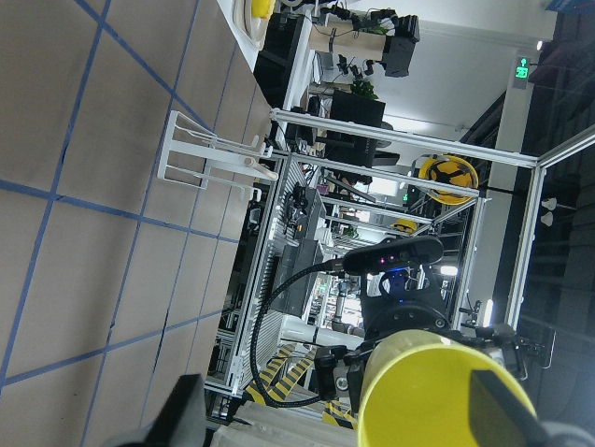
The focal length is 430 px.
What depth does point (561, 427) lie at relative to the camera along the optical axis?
0.194 metres

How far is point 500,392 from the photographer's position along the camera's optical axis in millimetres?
126

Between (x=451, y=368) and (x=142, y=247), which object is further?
(x=142, y=247)

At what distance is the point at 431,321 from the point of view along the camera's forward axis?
0.333 meters

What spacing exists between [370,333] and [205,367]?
1.193 m

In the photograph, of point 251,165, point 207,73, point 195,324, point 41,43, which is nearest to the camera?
point 41,43

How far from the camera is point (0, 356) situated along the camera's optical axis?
524 millimetres

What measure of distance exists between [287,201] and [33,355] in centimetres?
162.5

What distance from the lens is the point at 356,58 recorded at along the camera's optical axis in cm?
265.8

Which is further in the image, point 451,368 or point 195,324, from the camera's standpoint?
point 195,324

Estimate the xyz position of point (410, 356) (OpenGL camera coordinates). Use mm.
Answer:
(66, -78, -254)

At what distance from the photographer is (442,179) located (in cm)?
212.7

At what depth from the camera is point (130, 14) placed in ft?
2.053

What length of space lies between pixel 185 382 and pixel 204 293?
44.64 inches

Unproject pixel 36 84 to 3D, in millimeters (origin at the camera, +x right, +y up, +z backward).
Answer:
(-293, 156, -489)

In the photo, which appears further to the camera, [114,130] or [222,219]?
[222,219]

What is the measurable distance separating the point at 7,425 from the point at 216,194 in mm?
701

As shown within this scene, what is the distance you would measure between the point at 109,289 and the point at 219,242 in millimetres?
546

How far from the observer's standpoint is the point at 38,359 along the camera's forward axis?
59.4cm

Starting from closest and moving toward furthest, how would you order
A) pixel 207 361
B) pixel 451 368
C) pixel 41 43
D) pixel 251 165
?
pixel 451 368 < pixel 41 43 < pixel 251 165 < pixel 207 361

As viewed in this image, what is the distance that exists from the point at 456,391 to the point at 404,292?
109mm

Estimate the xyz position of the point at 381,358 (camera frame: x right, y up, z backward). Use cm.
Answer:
(4.9, -7.9, -25.2)

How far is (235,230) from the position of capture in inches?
55.51
